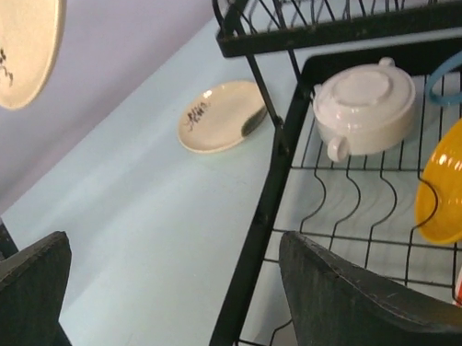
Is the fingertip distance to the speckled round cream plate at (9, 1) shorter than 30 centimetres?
yes
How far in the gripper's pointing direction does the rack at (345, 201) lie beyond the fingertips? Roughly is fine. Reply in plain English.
About 18 centimetres.
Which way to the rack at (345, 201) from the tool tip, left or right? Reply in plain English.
Should be right.
